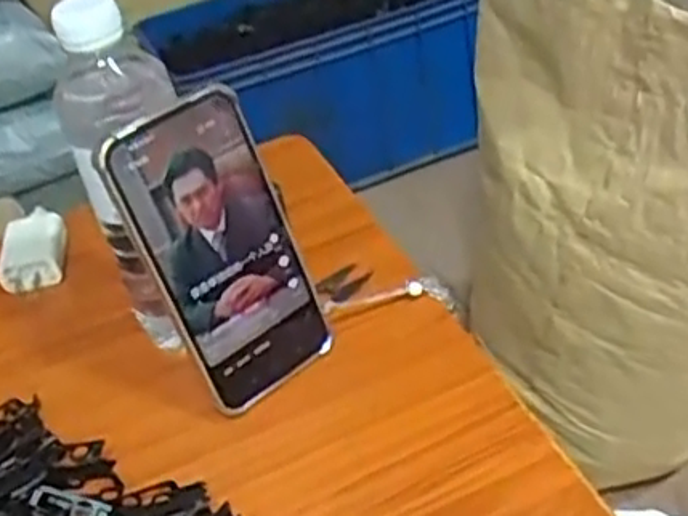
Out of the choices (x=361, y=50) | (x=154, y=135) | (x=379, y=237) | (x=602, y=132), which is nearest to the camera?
(x=154, y=135)

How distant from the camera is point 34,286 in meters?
0.625

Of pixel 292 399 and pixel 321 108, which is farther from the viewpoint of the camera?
pixel 321 108

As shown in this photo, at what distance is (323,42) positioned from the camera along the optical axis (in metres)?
1.542

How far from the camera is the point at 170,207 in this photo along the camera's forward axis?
0.467 metres

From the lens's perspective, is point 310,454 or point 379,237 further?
point 379,237

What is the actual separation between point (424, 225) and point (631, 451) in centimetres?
80.3

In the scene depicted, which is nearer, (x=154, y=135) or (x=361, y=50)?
(x=154, y=135)

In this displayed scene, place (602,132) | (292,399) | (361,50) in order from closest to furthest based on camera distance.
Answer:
(292,399) < (602,132) < (361,50)

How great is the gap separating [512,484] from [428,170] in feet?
3.950

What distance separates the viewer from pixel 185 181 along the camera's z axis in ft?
1.542

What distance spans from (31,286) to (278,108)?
1.054m

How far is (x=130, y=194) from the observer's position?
45.6 centimetres

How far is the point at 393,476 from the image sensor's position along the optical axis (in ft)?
1.554

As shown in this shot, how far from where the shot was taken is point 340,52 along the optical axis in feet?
5.095

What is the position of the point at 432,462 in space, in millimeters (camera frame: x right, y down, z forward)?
(46, 106, 475)

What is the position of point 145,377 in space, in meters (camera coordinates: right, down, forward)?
(-0.117, 0.070, 0.544)

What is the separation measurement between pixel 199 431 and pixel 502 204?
1.719ft

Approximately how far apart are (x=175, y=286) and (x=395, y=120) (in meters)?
1.273

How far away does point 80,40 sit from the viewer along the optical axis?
1.486ft

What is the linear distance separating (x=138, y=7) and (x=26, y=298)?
1.616 metres

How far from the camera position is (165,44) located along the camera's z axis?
1.685 metres

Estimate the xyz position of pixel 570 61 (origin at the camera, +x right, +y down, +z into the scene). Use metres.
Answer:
(0.204, -0.177, 0.821)
